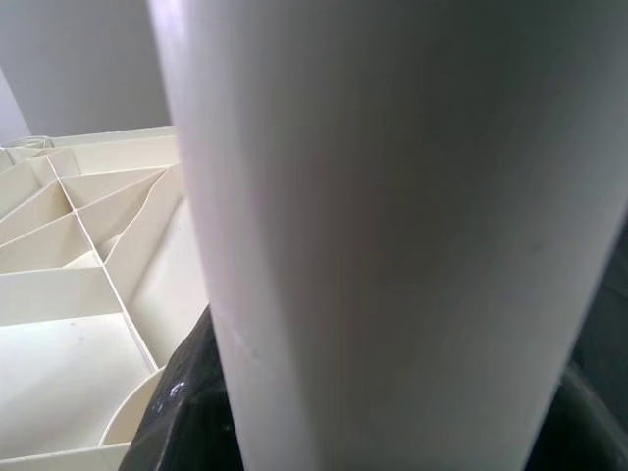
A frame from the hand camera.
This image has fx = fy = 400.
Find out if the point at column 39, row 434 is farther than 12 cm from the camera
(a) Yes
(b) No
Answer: a
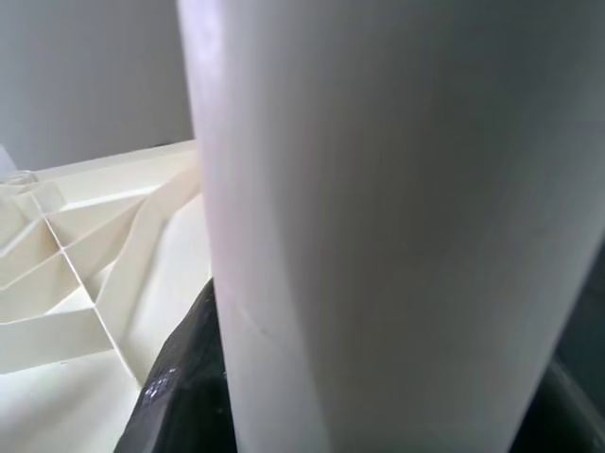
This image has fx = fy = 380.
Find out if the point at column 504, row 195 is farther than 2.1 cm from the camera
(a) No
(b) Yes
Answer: b
